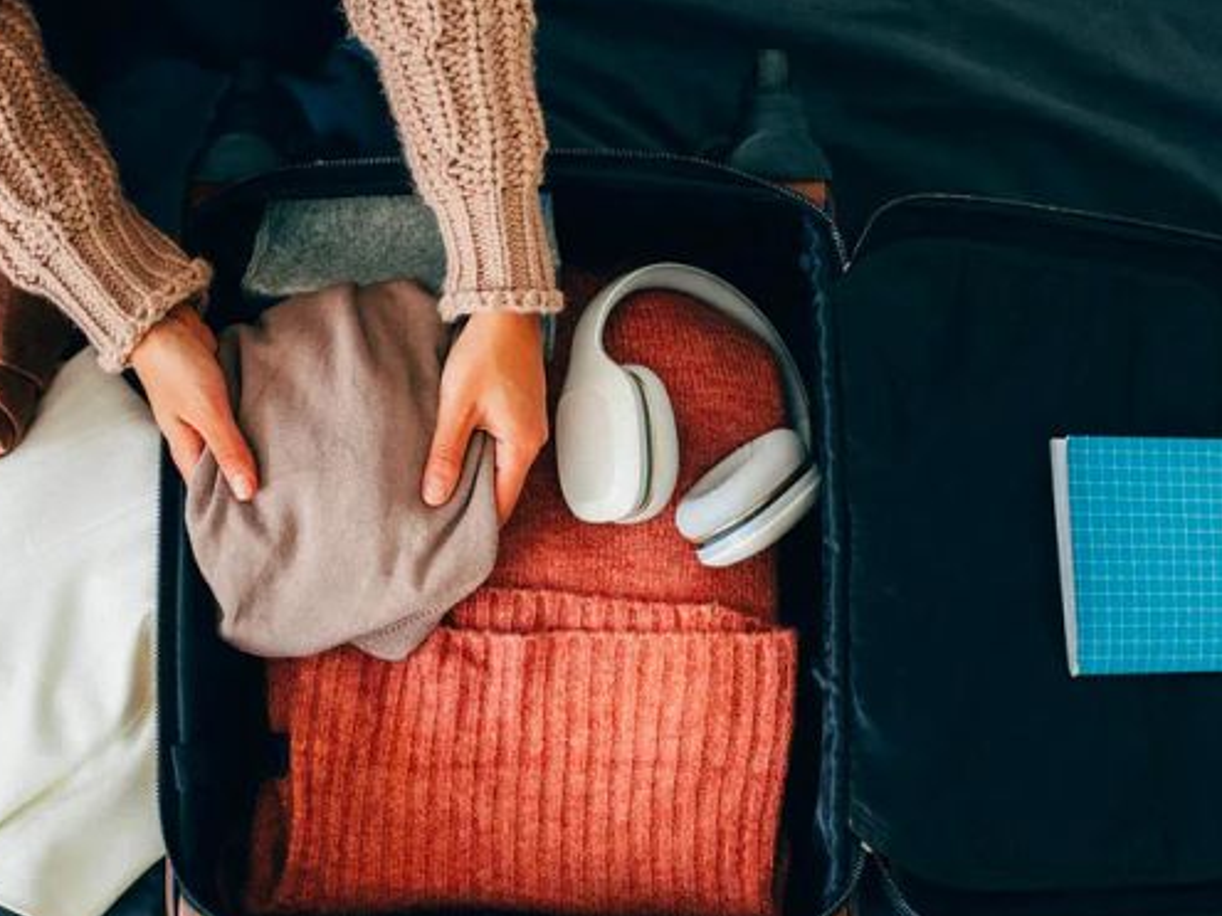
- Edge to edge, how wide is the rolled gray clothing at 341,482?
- Around 17.4 centimetres.
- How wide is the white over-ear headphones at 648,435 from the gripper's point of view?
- Around 17.4 centimetres.
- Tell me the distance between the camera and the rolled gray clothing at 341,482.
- Around 106.2 centimetres.
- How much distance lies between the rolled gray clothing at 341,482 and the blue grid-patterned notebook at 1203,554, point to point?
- Around 54.2 centimetres.
